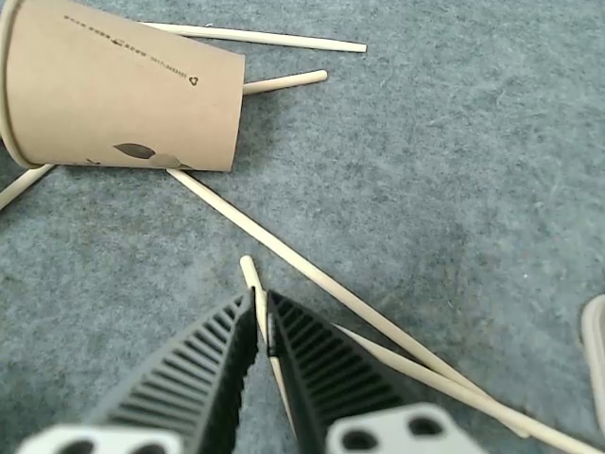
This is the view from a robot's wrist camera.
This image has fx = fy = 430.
Along the camera's viewing axis, pixel column 287, row 248 is 16 cm out.
From the viewpoint of this photo, pixel column 254, row 57 is 19 cm away.
Of pixel column 401, row 91 and pixel column 270, row 268, the camera is farther from pixel column 401, row 91.
Pixel column 559, row 102 is at a depth of 19 cm.
Measured from the camera, pixel column 395, row 170 is 18 cm away.
The z-distance from the camera to pixel column 318, row 164 is 17 cm.
